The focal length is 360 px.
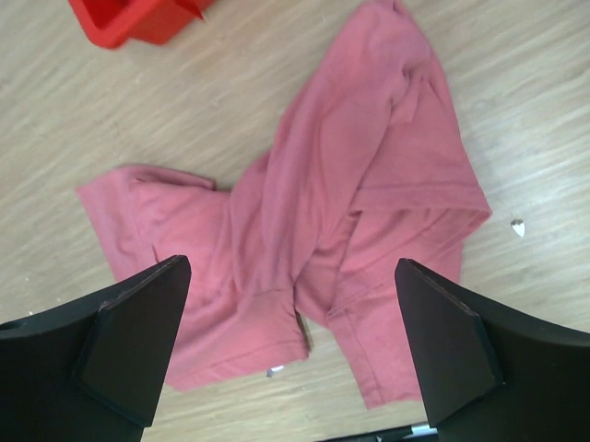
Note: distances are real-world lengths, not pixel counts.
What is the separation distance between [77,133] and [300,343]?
1.150 feet

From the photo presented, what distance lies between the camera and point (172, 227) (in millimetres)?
396

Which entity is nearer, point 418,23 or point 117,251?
point 418,23

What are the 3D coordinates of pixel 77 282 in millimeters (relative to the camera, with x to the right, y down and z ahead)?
(-284, 80, 465)

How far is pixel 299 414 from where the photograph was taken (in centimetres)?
39.5

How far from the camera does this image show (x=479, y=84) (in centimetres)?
28.3

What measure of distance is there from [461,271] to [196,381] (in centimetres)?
32.5

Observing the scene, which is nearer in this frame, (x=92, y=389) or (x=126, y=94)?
(x=92, y=389)

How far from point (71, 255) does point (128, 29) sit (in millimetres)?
303

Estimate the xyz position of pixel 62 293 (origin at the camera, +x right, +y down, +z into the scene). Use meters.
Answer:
(-0.313, 0.097, 0.478)

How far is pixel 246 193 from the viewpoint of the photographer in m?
0.328

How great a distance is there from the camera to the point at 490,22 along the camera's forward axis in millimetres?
273

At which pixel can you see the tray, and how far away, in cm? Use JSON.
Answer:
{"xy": [129, 18], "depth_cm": 28.4}

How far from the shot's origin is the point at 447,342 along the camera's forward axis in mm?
98

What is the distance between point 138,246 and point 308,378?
24.4 cm

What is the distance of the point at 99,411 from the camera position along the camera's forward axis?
0.083 metres

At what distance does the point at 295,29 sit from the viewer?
320 mm

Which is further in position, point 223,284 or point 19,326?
point 223,284

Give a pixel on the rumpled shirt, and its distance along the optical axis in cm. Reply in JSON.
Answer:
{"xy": [369, 166], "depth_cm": 29.9}
